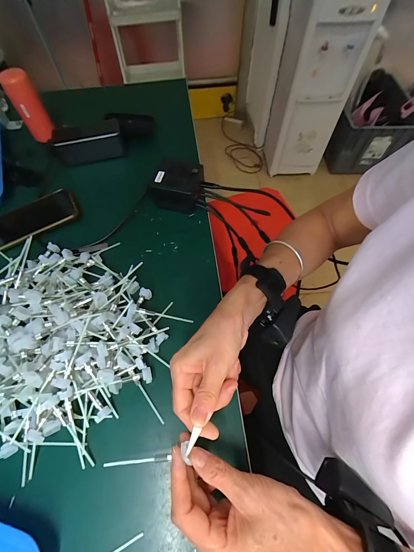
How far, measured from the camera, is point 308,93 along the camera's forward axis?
4.210 feet

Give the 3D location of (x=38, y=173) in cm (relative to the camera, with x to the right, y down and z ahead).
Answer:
(-33.7, -20.3, 50.1)

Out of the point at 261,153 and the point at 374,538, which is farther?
the point at 261,153

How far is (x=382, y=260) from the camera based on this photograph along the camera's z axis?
239mm

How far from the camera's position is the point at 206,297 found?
374 mm

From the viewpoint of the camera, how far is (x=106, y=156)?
0.528m

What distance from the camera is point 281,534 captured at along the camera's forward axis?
186 mm

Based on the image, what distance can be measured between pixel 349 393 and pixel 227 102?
8.424ft

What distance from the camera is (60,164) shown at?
1.658 ft

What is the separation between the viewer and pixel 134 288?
0.370 metres

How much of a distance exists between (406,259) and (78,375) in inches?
13.85

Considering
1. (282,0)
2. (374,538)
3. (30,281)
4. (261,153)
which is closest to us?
(374,538)

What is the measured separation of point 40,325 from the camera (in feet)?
0.994

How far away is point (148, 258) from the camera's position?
1.335ft

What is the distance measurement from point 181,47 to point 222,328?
228.6 centimetres

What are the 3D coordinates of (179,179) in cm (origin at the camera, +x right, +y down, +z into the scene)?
(-4.8, -16.3, 43.5)

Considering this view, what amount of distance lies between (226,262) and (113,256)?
0.399 metres

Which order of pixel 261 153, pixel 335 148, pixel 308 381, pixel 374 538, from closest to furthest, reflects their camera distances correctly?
pixel 374 538, pixel 308 381, pixel 335 148, pixel 261 153

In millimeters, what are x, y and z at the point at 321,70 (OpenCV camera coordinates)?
(524, -939, 1217)

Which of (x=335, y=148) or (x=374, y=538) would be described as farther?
(x=335, y=148)

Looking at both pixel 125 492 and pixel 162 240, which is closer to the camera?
pixel 125 492

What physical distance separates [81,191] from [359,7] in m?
1.328

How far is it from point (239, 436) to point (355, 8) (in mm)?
1547
